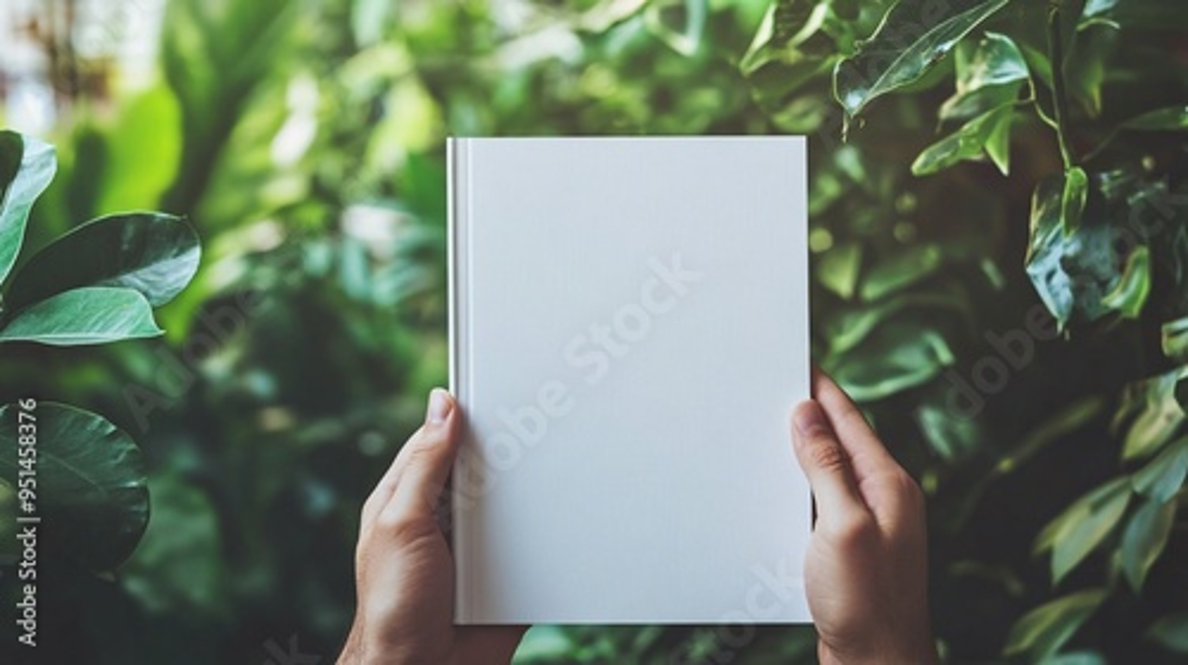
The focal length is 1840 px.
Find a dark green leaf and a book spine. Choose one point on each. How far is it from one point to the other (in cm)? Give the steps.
Dark green leaf: pixel (1070, 257), depth ~ 87.6 cm
Book spine: pixel (457, 352), depth ~ 88.6 cm
Offset across the image ~ 29.5 cm
Depth offset = 88.6 - 87.6 = 1.0 cm
Distance = sqrt(offset across the image**2 + depth offset**2) = sqrt(29.5**2 + 1.0**2) = 29.5 cm
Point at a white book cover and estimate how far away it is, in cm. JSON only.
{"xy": [630, 381], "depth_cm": 88.9}
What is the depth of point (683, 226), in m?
0.889
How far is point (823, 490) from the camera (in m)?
0.862
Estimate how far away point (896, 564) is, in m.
0.856
